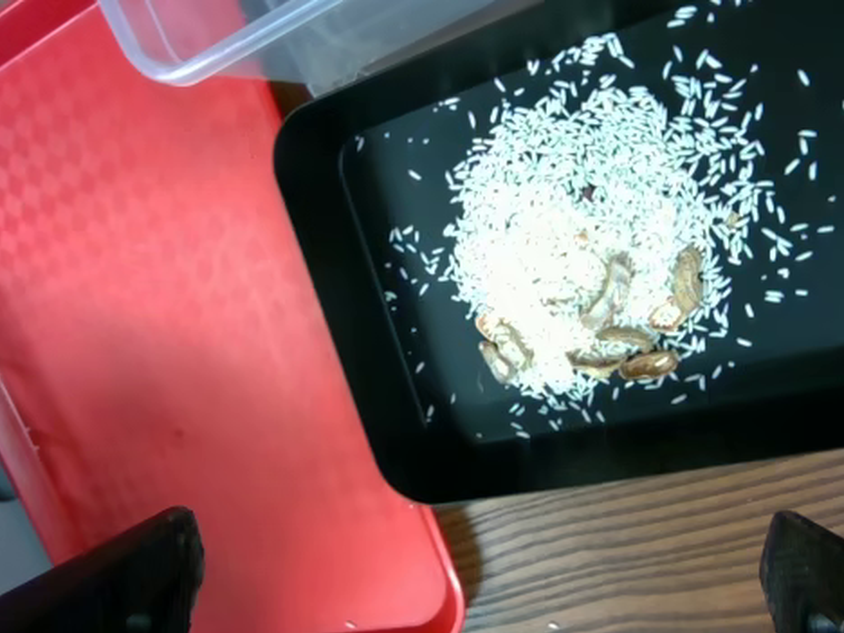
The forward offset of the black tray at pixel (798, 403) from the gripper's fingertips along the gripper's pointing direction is 14.3 centimeters.
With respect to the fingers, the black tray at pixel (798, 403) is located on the right.
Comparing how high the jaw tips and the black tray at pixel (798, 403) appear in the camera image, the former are lower.
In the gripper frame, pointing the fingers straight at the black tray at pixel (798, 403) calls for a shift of 13.5 centimeters to the right and 6.4 centimeters down.
